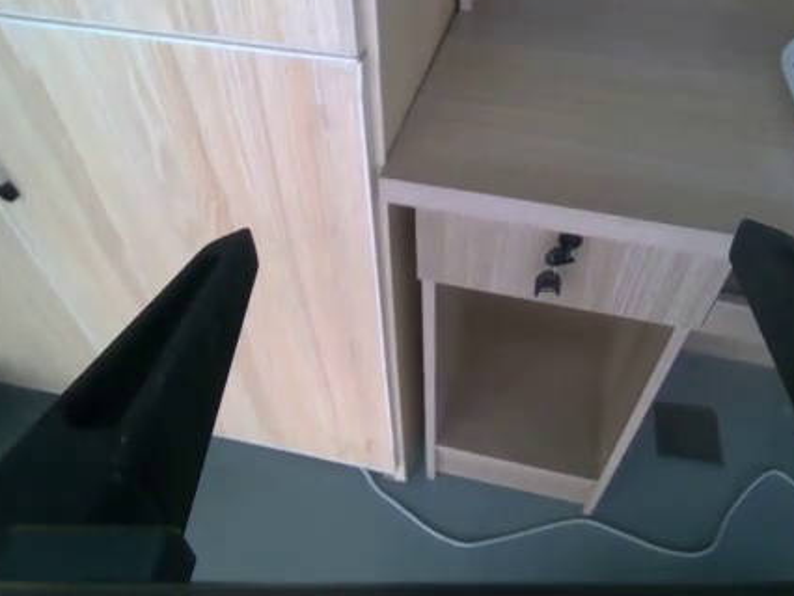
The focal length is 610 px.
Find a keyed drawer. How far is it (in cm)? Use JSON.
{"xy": [630, 280], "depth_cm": 57.5}
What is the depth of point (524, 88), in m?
0.623
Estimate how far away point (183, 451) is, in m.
0.095
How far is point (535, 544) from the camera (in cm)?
100.4
